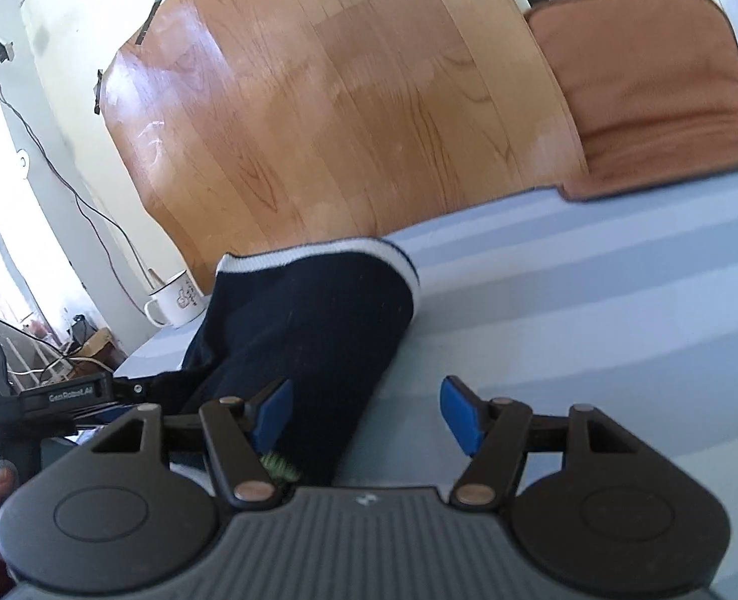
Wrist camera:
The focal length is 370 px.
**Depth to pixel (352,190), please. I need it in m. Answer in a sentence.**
The distance from the camera to pixel (352,190) comes out to 0.511 m.

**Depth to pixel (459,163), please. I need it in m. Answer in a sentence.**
The distance from the camera to pixel (459,163) comes out to 0.442 m.

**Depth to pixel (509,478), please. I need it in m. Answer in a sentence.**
The distance from the camera to pixel (509,478) comes out to 0.060 m.

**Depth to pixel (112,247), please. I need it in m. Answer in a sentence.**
The distance from the camera to pixel (112,247) comes out to 0.783 m.

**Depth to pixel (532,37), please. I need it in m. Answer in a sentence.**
The distance from the camera to pixel (532,37) comes out to 0.326 m.

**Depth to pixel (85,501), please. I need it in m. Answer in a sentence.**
The distance from the camera to pixel (85,501) comes out to 0.045 m.

